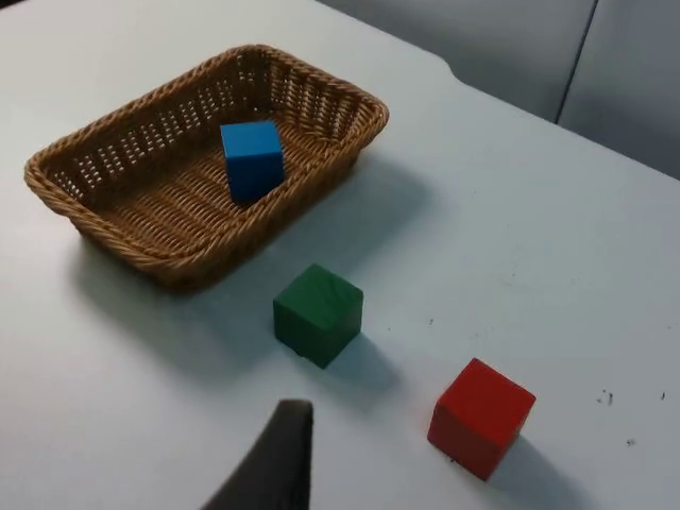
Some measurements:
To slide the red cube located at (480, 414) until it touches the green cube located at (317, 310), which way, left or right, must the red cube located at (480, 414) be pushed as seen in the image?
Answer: left
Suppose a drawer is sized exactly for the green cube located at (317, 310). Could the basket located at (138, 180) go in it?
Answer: no
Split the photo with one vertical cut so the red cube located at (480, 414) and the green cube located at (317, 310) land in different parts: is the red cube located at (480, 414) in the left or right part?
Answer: right
